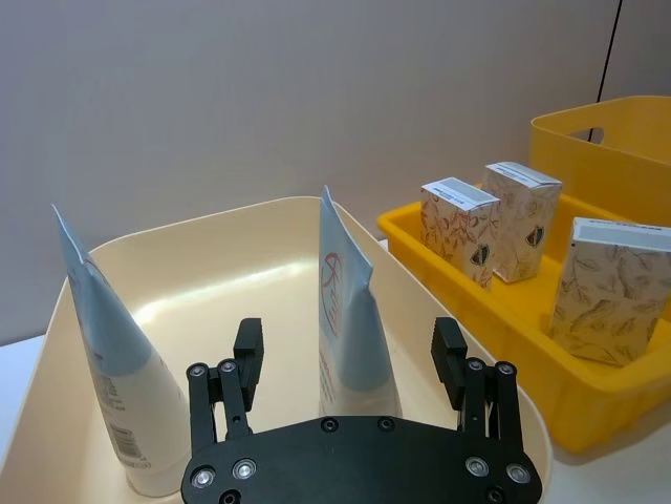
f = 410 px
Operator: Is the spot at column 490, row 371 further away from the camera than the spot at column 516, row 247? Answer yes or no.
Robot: No
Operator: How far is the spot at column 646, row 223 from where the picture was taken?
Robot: It's roughly 36.0 cm from the lens.
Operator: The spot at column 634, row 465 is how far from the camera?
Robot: It's 24.6 cm away.
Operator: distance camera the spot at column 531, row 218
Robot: 36.0 cm or so.
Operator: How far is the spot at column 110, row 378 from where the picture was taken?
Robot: Roughly 19.3 cm from the viewpoint.
